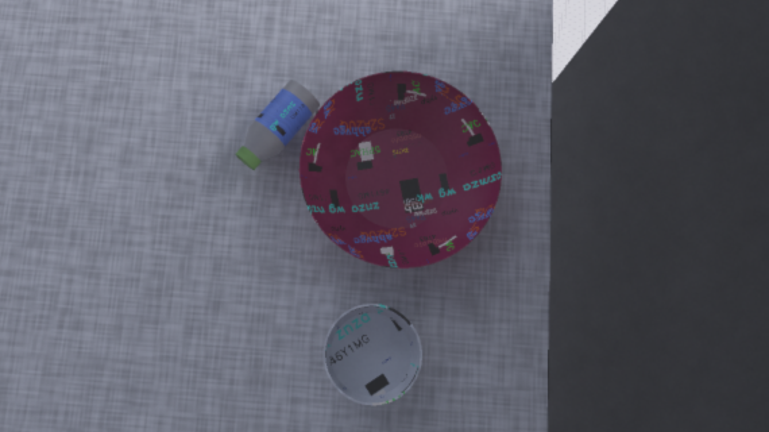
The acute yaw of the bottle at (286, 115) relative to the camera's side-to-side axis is 51°.
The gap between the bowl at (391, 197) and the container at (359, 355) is 4 centimetres.
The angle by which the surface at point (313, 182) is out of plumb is 40°.
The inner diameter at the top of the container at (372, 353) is 10 centimetres.
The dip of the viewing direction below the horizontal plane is 79°.
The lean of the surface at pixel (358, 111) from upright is 45°.
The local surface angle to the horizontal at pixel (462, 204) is 43°.
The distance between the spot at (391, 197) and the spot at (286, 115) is 16 centimetres.
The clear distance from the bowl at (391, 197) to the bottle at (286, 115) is 2 centimetres.
